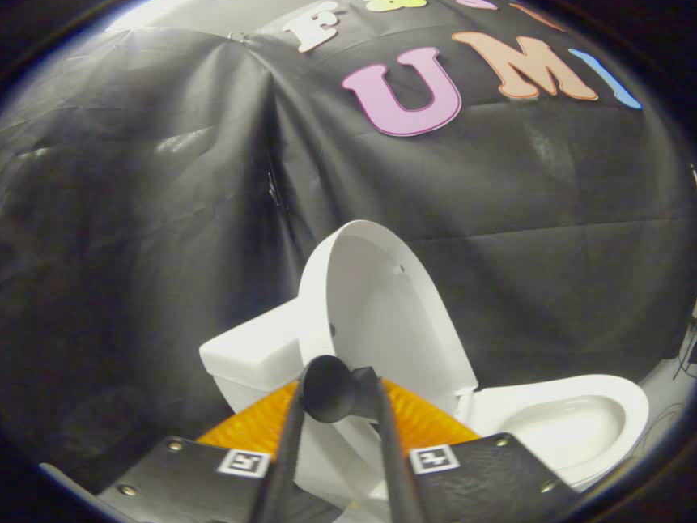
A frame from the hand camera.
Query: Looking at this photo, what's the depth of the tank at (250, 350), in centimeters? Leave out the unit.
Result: 18.3
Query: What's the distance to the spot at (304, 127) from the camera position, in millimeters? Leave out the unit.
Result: 729
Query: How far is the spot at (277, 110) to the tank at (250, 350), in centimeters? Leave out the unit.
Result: 85.8
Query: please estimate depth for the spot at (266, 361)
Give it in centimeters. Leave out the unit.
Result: 17.0
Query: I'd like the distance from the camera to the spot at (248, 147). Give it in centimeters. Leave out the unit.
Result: 61.7
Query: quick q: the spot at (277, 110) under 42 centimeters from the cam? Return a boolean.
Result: false
